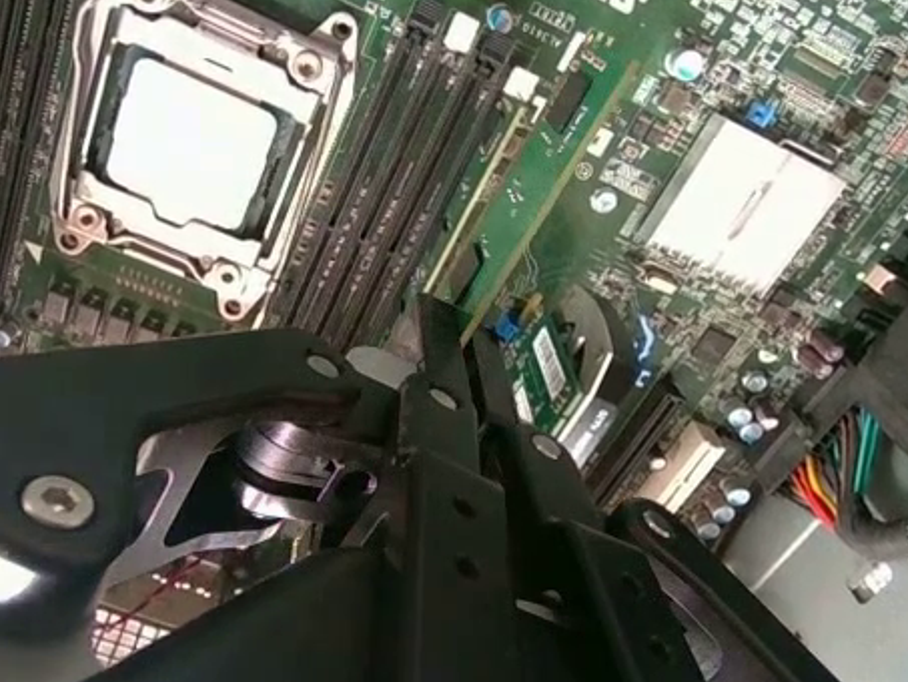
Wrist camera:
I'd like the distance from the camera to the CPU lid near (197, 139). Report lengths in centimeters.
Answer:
23.1
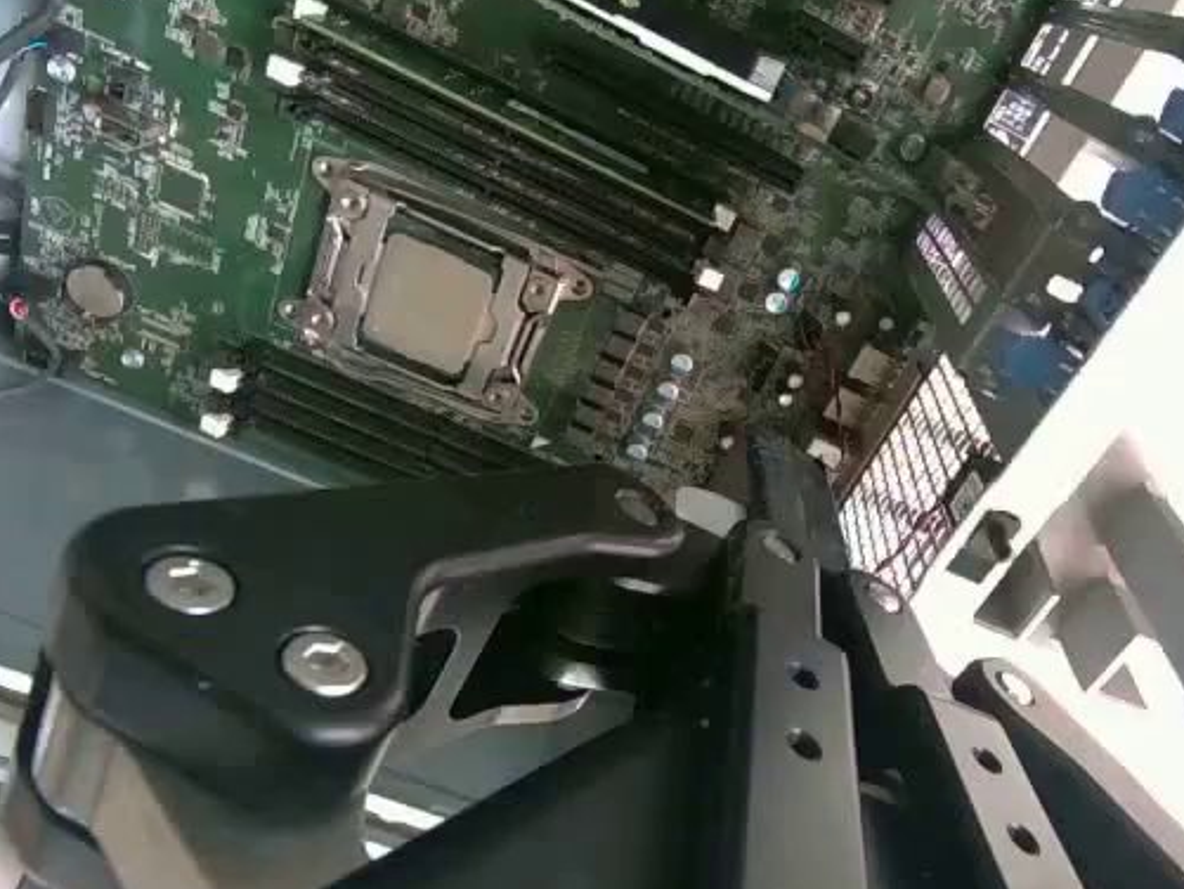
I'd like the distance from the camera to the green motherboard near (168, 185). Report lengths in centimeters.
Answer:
32.4
